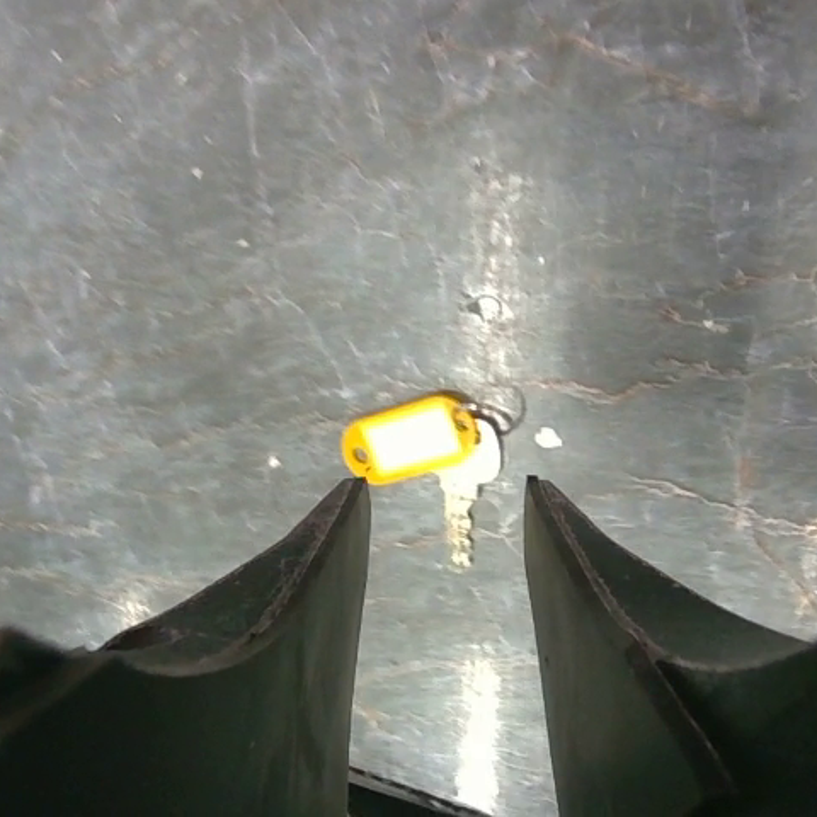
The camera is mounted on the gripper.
Q1. Are the gripper fingertips closer than 4.6 centimeters to the yellow key?
[A] No
[B] Yes
A1. A

